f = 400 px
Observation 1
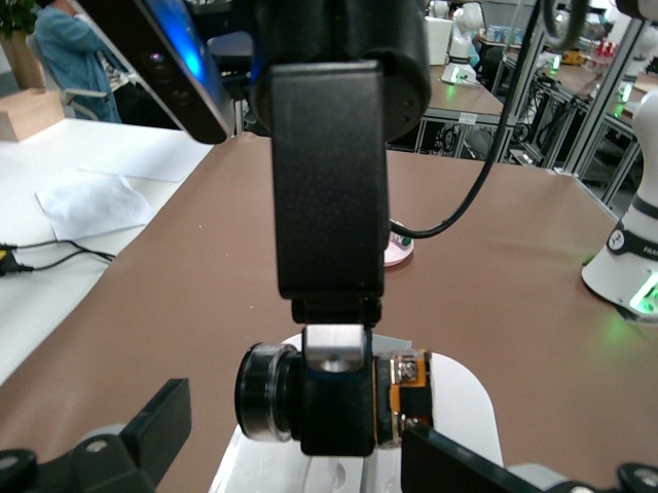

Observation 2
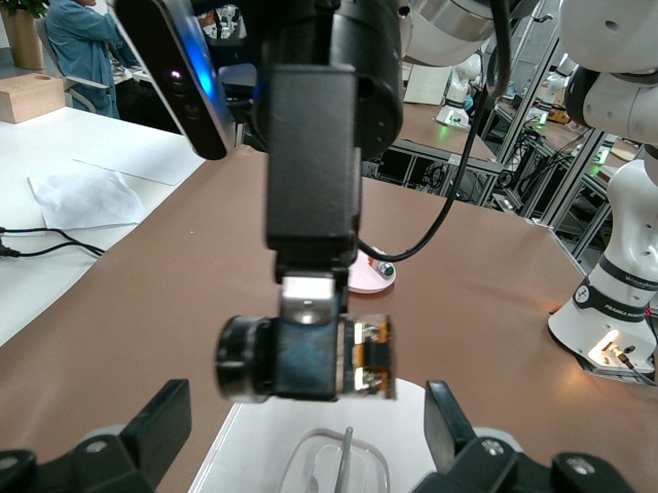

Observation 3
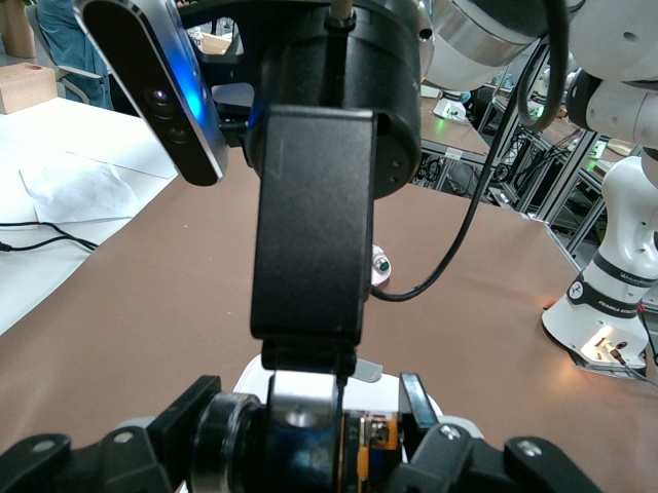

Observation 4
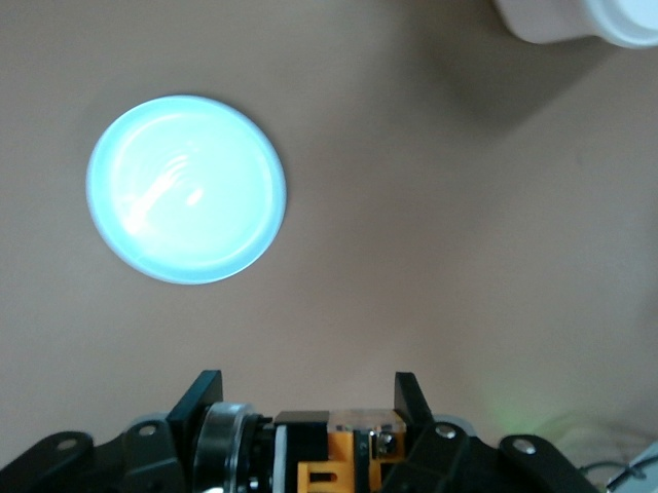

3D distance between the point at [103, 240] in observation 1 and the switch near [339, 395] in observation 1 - 0.82 m
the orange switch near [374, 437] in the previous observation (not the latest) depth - 0.13 m
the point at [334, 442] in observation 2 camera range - 0.39 m
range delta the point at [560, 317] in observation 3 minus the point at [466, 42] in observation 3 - 0.59 m
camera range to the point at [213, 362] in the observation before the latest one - 0.62 m
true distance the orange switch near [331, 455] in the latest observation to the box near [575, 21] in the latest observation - 0.38 m
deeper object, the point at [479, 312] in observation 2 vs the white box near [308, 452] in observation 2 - the point at [479, 312] in observation 2
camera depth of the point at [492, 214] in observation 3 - 1.37 m
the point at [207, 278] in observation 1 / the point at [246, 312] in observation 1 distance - 0.12 m
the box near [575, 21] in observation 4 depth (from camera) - 0.32 m
